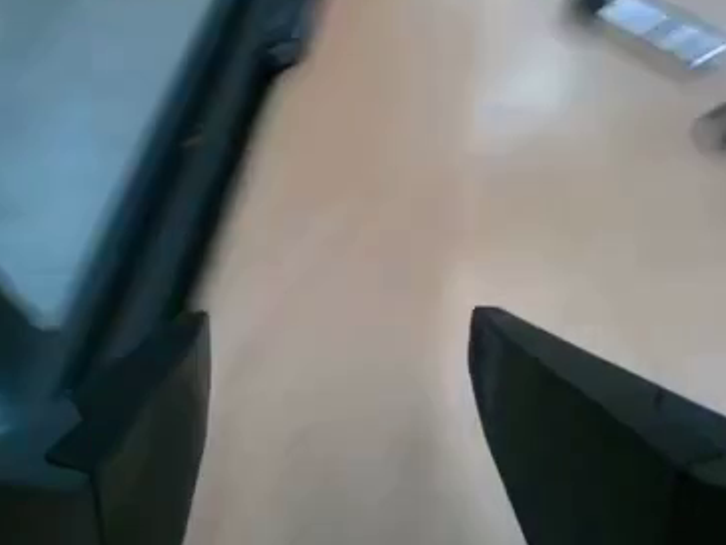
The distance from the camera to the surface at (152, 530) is 7.2 cm.
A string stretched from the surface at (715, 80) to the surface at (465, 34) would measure 6.7 cm.
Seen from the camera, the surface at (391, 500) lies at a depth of 11.8 cm.
